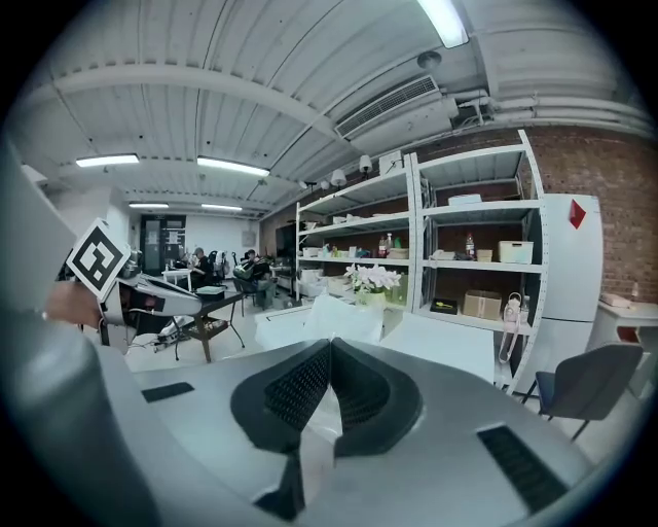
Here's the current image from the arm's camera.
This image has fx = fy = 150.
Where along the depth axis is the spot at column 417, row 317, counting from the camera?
0.63 m.
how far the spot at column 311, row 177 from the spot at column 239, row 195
2.48 m.
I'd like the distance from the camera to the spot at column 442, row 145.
1.40 m.
